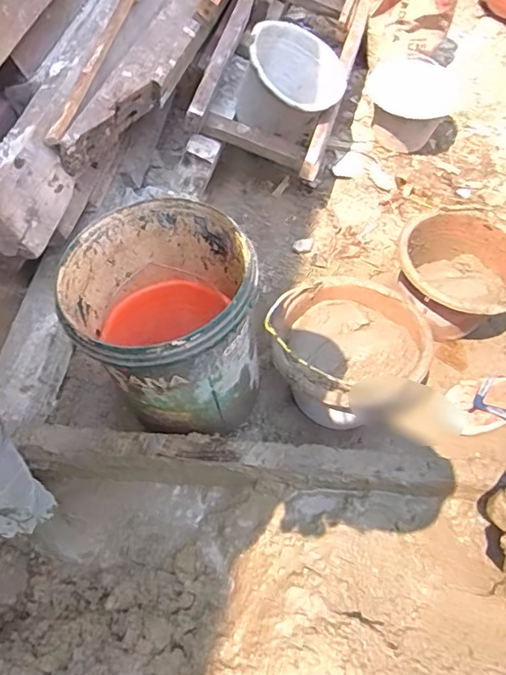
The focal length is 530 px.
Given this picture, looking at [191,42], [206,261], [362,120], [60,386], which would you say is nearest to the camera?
[206,261]

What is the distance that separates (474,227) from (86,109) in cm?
86.2

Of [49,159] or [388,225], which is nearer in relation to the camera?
[49,159]

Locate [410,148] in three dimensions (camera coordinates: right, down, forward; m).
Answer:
(0.445, -0.536, 1.502)

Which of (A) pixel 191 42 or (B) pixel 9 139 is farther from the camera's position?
(A) pixel 191 42

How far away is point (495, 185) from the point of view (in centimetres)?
148.7

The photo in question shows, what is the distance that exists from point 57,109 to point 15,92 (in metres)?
0.182

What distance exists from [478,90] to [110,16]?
1.199 metres

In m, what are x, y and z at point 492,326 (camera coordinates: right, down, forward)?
(0.547, -0.025, 1.211)

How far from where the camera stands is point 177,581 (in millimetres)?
841

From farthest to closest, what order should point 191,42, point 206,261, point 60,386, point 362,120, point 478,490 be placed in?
point 362,120, point 191,42, point 60,386, point 206,261, point 478,490

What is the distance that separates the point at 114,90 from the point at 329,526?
98.5 cm

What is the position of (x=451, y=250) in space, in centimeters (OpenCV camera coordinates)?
(45.3, -19.9, 121.2)

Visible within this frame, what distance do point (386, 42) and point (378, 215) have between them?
2.124 feet

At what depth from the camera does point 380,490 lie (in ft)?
2.903

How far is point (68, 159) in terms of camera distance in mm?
1080

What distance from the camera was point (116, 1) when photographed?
128.3 centimetres

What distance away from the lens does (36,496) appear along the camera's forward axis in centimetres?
83.7

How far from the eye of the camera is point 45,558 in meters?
0.862

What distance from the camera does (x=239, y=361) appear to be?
88.0 centimetres

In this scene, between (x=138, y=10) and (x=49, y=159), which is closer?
(x=49, y=159)

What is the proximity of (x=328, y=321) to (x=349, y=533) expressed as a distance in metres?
0.387

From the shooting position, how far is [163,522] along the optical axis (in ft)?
2.996
